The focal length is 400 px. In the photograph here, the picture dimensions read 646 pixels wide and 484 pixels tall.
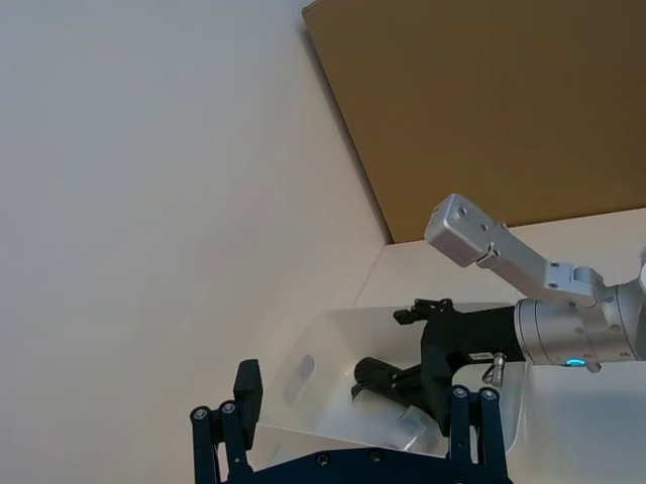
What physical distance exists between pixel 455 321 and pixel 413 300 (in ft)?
1.152

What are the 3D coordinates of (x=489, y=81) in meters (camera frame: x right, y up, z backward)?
(0.276, 0.261, -0.663)

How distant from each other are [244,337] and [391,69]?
1.707 feet

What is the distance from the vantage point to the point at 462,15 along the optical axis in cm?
62.2

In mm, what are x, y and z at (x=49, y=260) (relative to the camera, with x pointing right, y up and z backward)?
(-254, -22, -365)

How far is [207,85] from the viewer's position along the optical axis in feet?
1.772

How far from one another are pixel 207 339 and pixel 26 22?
0.375 metres

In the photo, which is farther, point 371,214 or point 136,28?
point 371,214

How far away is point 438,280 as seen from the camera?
0.751 m

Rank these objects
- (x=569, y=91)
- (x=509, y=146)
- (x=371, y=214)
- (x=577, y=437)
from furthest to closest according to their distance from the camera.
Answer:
(x=371, y=214) → (x=509, y=146) → (x=569, y=91) → (x=577, y=437)

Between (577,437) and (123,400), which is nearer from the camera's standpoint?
(123,400)

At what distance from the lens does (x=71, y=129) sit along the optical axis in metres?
0.392

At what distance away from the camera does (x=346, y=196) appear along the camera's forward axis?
81.8cm

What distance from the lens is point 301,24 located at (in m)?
0.747

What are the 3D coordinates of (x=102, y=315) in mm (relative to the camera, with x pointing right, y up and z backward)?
(-222, -79, -395)

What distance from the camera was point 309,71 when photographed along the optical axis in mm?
754

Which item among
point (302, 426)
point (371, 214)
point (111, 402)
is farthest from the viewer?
point (371, 214)

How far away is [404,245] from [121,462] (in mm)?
676

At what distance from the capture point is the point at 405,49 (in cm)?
68.2

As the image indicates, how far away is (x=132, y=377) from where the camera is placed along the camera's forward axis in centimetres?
41.1

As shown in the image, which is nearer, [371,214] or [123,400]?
[123,400]

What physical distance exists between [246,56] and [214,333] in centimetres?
41.3

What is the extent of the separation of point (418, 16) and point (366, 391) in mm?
598
